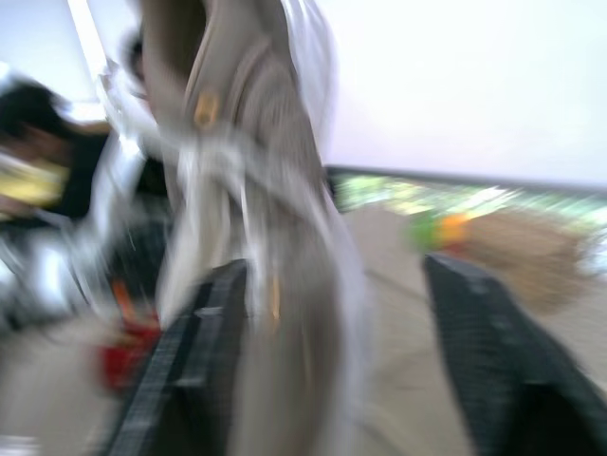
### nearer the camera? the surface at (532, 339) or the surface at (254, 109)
the surface at (532, 339)

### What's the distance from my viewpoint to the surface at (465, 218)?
53.0 cm

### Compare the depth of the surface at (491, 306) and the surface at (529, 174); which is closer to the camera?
the surface at (491, 306)

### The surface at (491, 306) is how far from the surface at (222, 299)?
5.5 cm

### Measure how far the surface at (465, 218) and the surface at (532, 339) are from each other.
50.3 cm

